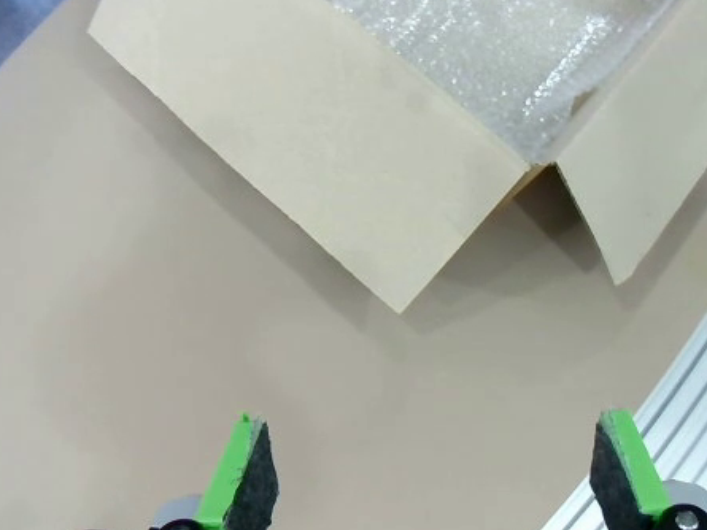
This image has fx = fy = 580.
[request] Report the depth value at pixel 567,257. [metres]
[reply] 0.408
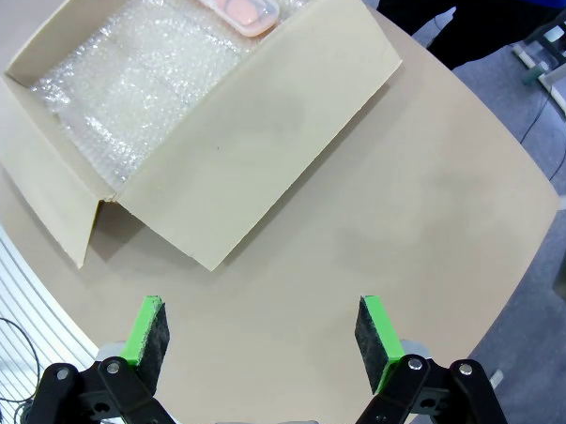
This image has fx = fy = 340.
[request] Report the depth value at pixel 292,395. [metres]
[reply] 0.375
